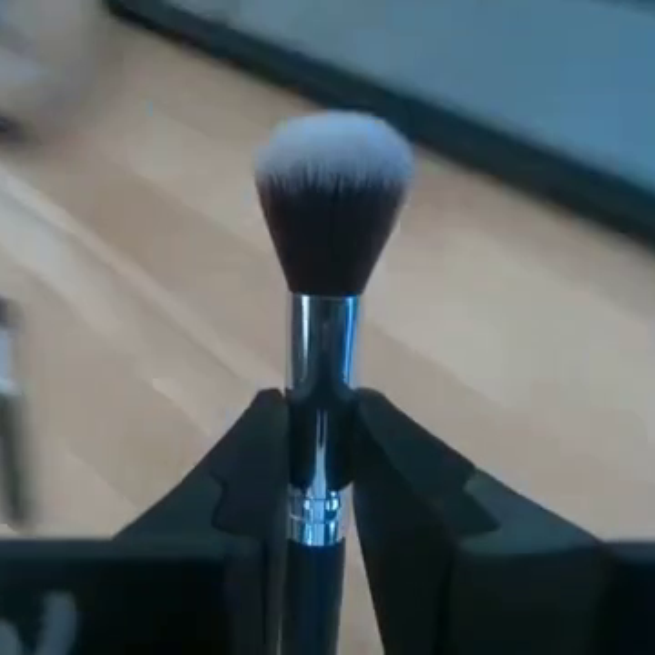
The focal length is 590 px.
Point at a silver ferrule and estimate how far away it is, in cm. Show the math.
Pixel: (324, 317)
Edges: (314, 545), (325, 297)
Size in the image = √((325 − 314)² + (545 − 297)²) = 248 px
Real size ≈ 4.3 cm
Distance from the camera = focal length × real size / size in the image = 590 × 4.3 / 248 = 10.2 cm
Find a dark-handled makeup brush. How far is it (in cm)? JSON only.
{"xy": [335, 164], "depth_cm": 8.7}
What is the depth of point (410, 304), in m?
0.32
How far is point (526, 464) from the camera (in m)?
0.26
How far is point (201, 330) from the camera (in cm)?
31.2
